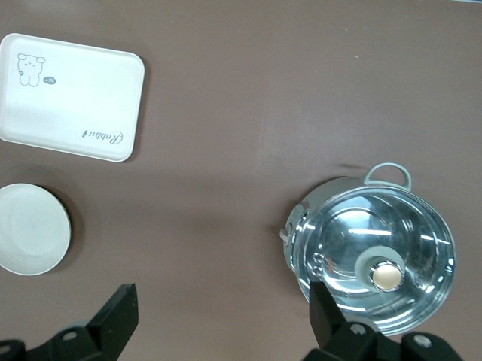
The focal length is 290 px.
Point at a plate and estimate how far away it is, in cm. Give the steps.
Pixel: (34, 218)
Opposite edges: (35, 186), (35, 274)
Size in pixels = 274 - 186 = 88 px
Physical size ≈ 19.2 cm
Distance = focal length · physical size / size in pixels = 290 · 19.2 / 88 = 63.3 cm
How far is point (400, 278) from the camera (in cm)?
39.4
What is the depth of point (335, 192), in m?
0.459
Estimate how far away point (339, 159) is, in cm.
56.8
